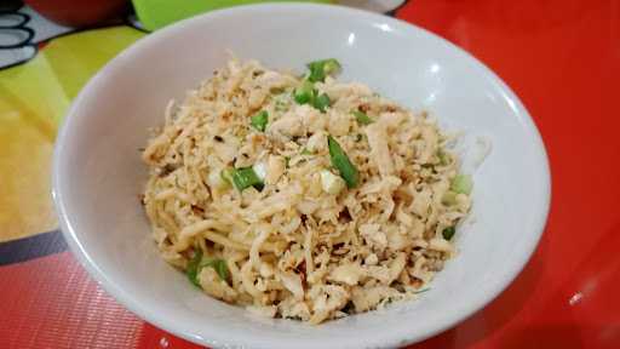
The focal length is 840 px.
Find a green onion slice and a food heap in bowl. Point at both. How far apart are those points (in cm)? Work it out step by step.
Green onion slice: at (343, 162), depth ≈ 29.8 cm
Food heap in bowl: at (302, 193), depth ≈ 29.2 cm
Offset across the image ≈ 1.8 cm
Depth offset = 29.8 − 29.2 = 0.6 cm
Total distance = √(offset across the image² + depth offset²) = √(1.8² + 0.6²) = 1.9 cm
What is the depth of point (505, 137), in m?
0.315
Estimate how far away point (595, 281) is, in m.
0.321
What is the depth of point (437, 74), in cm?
34.9
